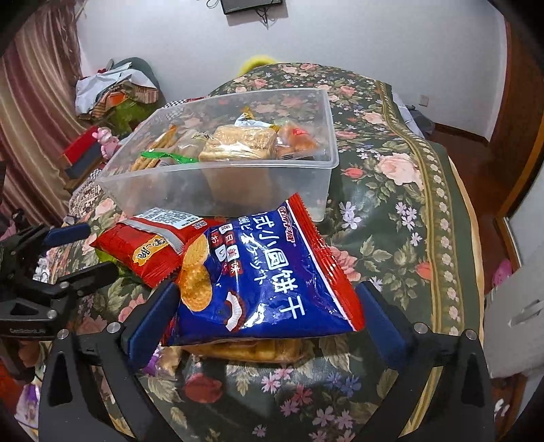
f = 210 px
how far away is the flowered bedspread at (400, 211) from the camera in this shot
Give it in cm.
About 17.4 cm

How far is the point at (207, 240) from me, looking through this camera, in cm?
About 11.0 cm

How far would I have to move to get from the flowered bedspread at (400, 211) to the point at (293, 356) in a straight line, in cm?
About 16.0 cm

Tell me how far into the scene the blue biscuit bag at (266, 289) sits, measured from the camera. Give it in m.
About 0.093 m

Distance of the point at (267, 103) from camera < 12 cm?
No

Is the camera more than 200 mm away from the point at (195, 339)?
No

